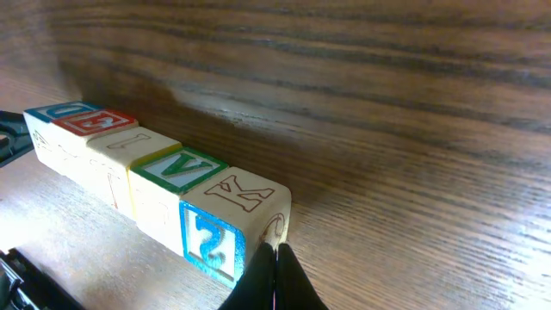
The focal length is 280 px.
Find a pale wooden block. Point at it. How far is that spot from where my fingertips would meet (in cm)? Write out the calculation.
Where the fingertips would meet: pixel (272, 256), depth ≈ 9.5 cm
Pale wooden block: pixel (236, 207), depth ≈ 9.6 cm
Forward = object depth - fingertip depth = 9.6 - 9.5 = 0.1 cm
Right of the fingertips ≈ -1.2 cm
Down from the fingertips ≈ -1.7 cm
Distance = sqrt(forward^2 + right^2 + down^2) = sqrt(0.1^2 + (-1.2)^2 + (-1.7)^2) = 2.1 cm
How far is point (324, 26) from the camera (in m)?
0.083
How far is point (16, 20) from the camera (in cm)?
18.6
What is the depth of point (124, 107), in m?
0.152
